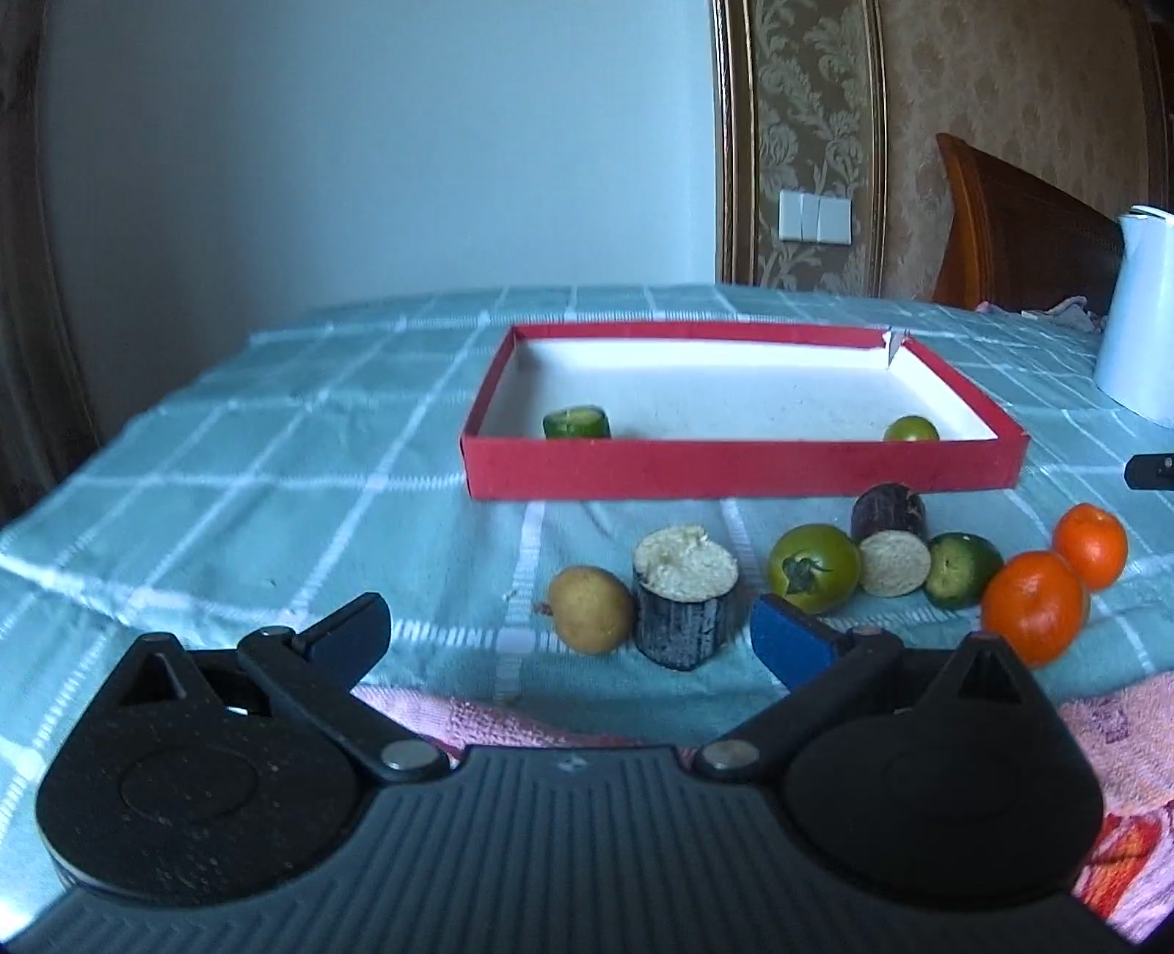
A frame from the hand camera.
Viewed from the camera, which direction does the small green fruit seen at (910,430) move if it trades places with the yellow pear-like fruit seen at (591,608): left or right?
left
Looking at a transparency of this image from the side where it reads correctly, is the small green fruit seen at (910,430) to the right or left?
right
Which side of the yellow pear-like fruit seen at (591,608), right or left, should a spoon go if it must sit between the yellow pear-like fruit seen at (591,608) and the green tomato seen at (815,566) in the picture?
right
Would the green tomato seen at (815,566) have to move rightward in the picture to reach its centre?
no
